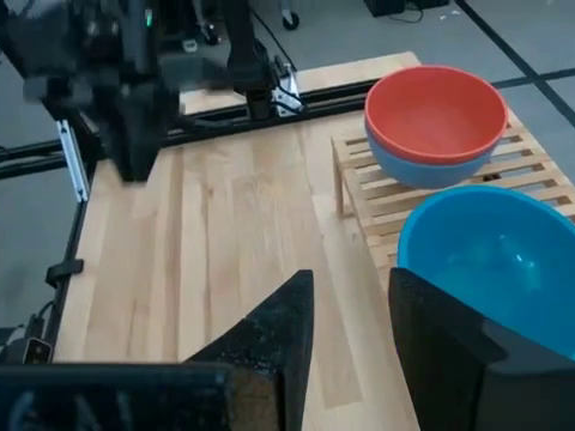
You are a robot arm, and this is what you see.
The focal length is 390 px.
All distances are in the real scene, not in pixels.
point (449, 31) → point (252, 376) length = 2980 mm
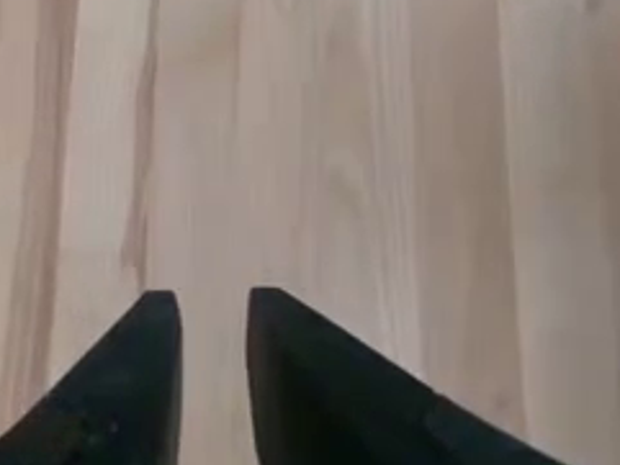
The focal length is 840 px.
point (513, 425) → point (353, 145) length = 158 mm
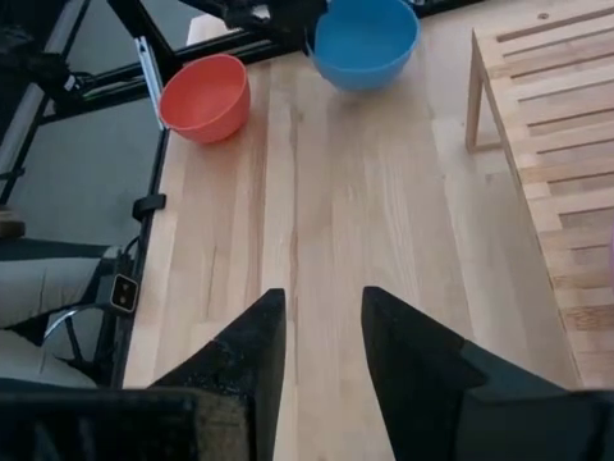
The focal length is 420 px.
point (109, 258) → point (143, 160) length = 1230 mm
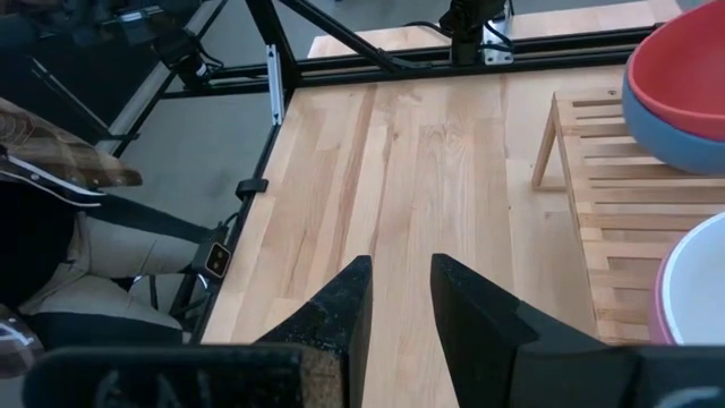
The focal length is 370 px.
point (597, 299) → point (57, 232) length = 968 mm
